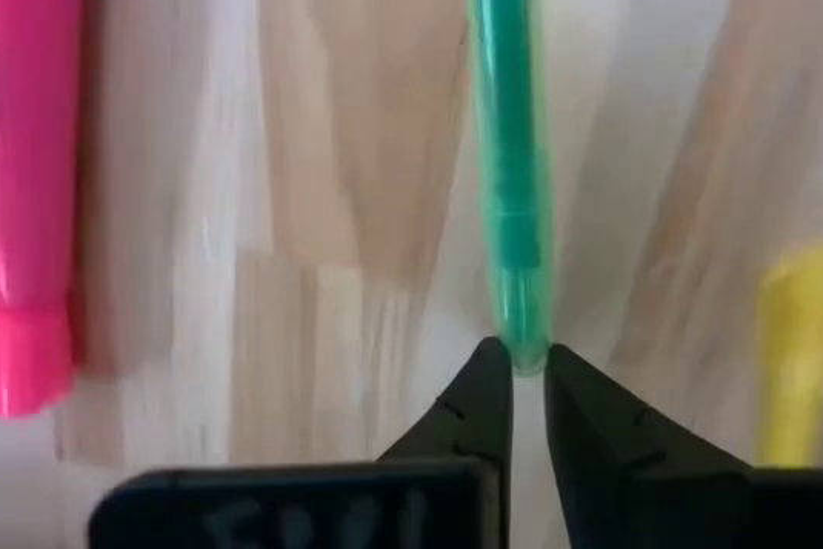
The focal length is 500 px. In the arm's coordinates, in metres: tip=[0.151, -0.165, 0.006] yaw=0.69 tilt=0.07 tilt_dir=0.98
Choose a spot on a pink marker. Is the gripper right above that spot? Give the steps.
Pink marker: at (29, 211)
Spot straight below the gripper: (528, 346)
Error right in the image ≈ -0.098 m
Error up in the image ≈ 0.035 m
Image right, in the arm's axes = (cos(yaw), sin(yaw)) = (cos(0.69), sin(0.69)) = (0.771, 0.637)
Image up, in the arm's axes = (-sin(yaw), cos(yaw)) = (-0.637, 0.771)
Move = error right × image right + error up × image up = -0.098 × (0.771, 0.637) + 0.035 × (-0.637, 0.771) = (-0.098, -0.035) m
Goal = tip + move = (0.151, -0.165) + (-0.098, -0.035) = (0.053, -0.200) m
Length of the move = √((-0.098)² + (-0.035)²) = 0.104 m
Lined up (within 0.02 m)? 0.104 ≥ 0.02, so no
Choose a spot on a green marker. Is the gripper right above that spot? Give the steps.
Green marker: at (511, 180)
Spot straight below the gripper: (528, 346)
Error right in the image ≈ -0.005 m
Error up in the image ≈ 0.039 m
Image right, in the arm's axes = (cos(yaw), sin(yaw)) = (cos(0.69), sin(0.69)) = (0.771, 0.637)
Image up, in the arm's axes = (-sin(yaw), cos(yaw)) = (-0.637, 0.771)
Move = error right × image right + error up × image up = -0.005 × (0.771, 0.637) + 0.039 × (-0.637, 0.771) = (-0.029, 0.027) m
Goal = tip + move = (0.151, -0.165) + (-0.029, 0.027) = (0.122, -0.138) m
Length of the move = √((-0.029)² + 0.027²) = 0.040 m
Lined up (within 0.02 m)? 0.040 ≥ 0.02, so no
